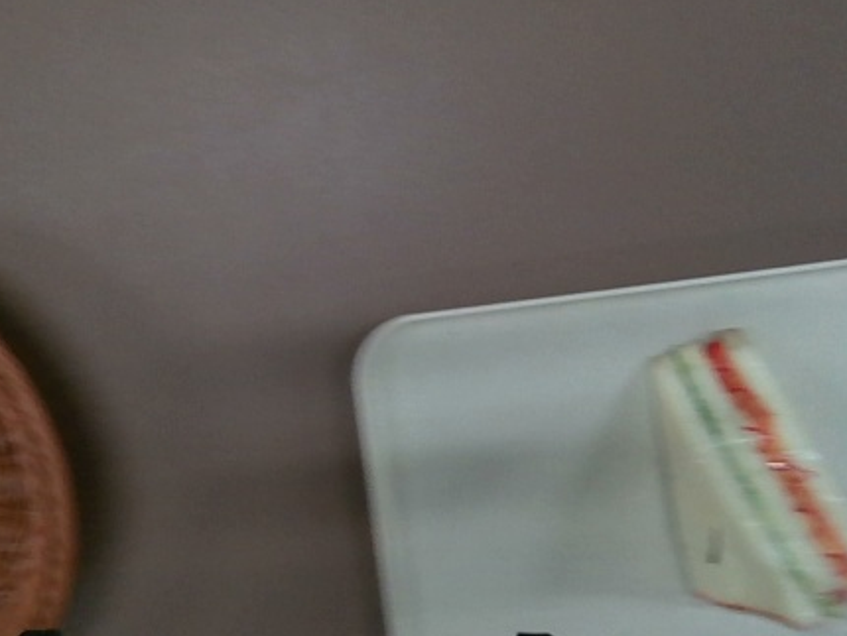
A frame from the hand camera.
1. How long is the sandwich at (753, 479) please?
a: 14.9cm b: 26.4cm
a: 14.9cm
